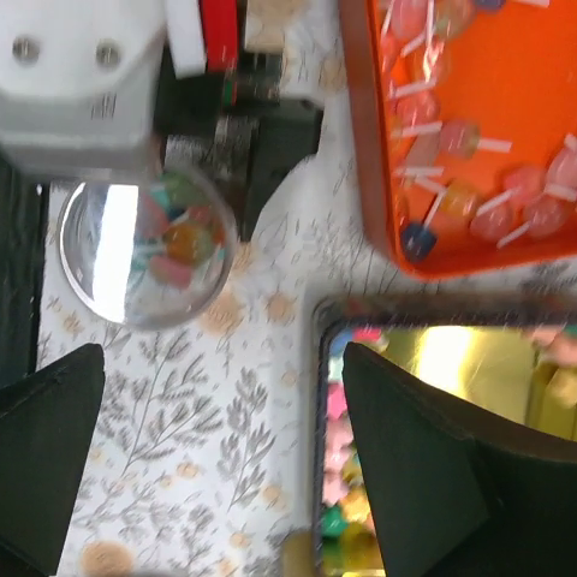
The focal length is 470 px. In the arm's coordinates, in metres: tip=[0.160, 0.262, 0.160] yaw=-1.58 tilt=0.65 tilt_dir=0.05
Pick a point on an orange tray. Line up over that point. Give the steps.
Orange tray: at (528, 78)
Going straight down, the gripper lands at: (236, 271)
Gap right in the picture ≈ 0.158 m
Gap up in the picture ≈ 0.109 m
Picture right, in the arm's axes = (cos(yaw), sin(yaw)) = (cos(-1.58), sin(-1.58)) = (-0.009, -1.000)
Picture up, in the arm's axes = (-sin(yaw), cos(yaw)) = (1.000, -0.009)
Move = gap right * picture right + gap up * picture up = 0.158 * (-0.009, -1.000) + 0.109 * (1.000, -0.009) = (0.108, -0.159) m
New position = tip + move = (0.160, 0.262) + (0.108, -0.159) = (0.268, 0.103) m
Distance to move = sqrt(0.108^2 + (-0.159)^2) = 0.192 m
Already lined up (within 0.02 m)? 0.192 >= 0.02, so no
